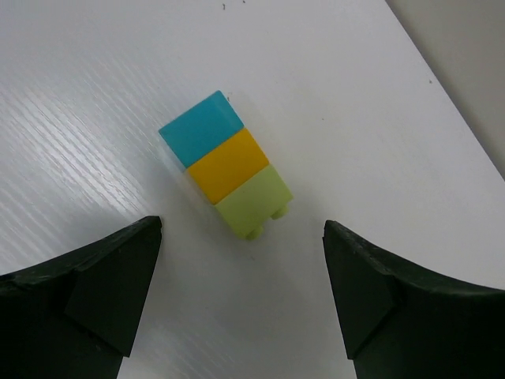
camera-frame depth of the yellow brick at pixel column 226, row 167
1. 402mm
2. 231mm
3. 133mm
3

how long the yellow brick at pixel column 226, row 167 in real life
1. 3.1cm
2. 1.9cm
1

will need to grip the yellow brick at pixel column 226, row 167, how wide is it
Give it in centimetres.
1.9cm

